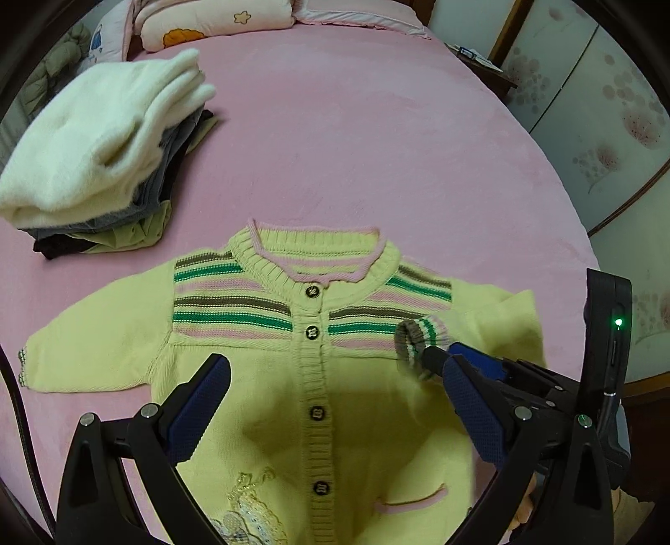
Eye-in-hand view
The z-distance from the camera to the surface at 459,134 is 0.389 meters.
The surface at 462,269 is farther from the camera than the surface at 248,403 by 0.084 meters.
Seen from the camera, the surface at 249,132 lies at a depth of 0.310 meters.
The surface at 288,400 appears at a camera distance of 0.193 meters.
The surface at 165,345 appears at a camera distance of 0.195 meters.
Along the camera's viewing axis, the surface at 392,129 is 0.354 meters out.
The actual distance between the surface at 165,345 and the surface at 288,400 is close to 0.124 meters.
